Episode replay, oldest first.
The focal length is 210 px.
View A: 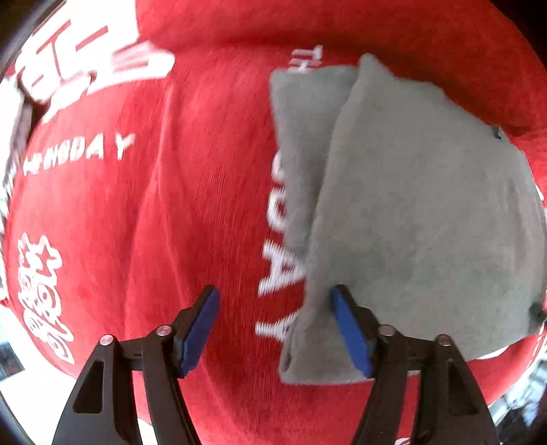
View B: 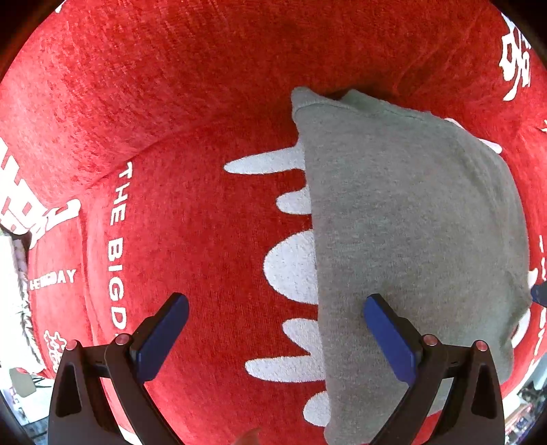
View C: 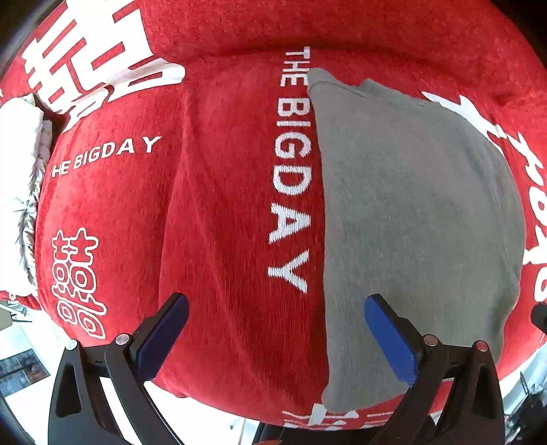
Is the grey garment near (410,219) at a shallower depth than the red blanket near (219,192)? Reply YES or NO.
YES
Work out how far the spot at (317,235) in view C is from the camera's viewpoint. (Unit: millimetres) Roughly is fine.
About 168mm
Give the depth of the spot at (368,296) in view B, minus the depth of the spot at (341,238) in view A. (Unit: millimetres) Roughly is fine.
-30mm
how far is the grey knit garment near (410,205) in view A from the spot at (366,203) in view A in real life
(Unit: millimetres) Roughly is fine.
About 43mm
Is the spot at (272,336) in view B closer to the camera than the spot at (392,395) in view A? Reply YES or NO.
NO
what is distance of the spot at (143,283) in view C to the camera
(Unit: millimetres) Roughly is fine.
About 213mm
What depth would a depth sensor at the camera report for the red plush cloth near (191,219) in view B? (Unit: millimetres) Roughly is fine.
About 187mm
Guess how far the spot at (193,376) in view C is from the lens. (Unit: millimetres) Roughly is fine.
About 193mm
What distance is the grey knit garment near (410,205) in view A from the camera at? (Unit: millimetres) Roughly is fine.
About 143mm
